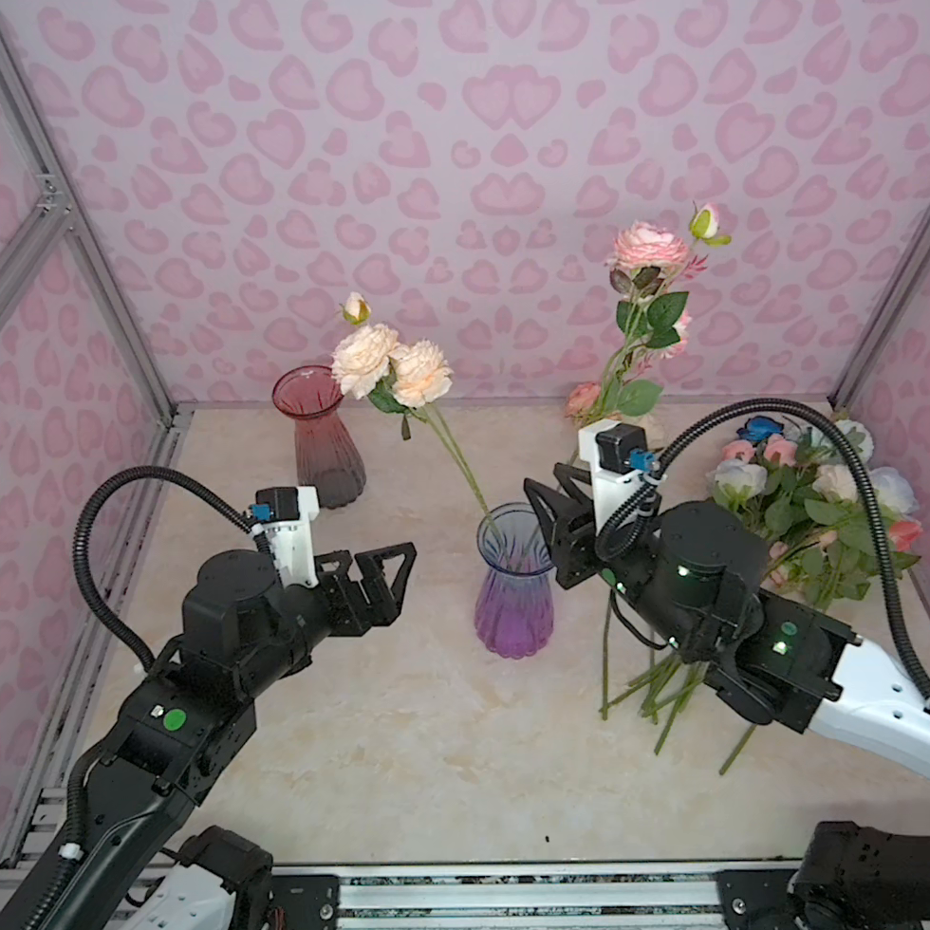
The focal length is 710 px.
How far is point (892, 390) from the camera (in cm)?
114.5
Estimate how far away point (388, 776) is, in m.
0.841
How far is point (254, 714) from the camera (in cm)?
54.2
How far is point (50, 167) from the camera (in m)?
0.909
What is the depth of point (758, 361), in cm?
120.7
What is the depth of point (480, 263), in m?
1.065
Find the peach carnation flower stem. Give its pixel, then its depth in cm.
(402, 380), 70.5 cm
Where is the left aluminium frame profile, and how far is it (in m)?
(59, 219), 0.907 m
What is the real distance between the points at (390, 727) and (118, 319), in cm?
73.7
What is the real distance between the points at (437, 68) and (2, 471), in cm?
72.8
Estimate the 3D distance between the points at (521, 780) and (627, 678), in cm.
18.8
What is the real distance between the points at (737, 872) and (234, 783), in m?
0.576
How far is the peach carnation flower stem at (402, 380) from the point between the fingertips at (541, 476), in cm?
16.9
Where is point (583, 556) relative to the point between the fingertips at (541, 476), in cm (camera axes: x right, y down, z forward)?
2.6, 6.4, -8.1
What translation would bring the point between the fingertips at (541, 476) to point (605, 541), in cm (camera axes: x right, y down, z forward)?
3.6, 4.7, -12.6
